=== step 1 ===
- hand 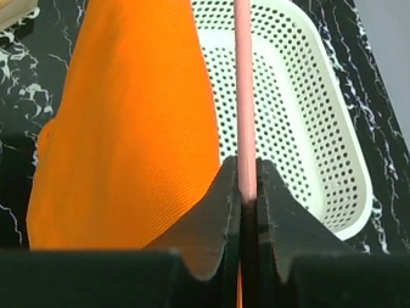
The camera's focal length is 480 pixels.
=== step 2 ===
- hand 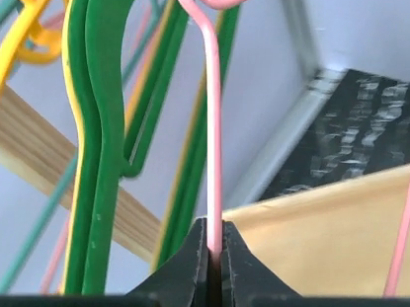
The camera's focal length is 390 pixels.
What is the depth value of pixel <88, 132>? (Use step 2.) 7.4 in.
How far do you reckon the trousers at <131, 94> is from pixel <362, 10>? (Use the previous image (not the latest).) 29.8 in.
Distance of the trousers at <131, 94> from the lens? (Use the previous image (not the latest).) 9.1 in.
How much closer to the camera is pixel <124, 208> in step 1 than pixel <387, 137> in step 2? 16.3 in.
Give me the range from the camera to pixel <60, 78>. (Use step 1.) 23.2 in.
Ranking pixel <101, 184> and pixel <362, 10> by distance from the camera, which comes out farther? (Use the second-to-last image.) Pixel <362, 10>.
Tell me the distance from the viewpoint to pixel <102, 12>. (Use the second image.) 7.4 in.
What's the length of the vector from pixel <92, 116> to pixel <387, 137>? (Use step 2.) 22.2 in.
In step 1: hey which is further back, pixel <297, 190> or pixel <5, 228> Pixel <297, 190>.
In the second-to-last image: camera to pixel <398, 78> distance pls 31.7 in.
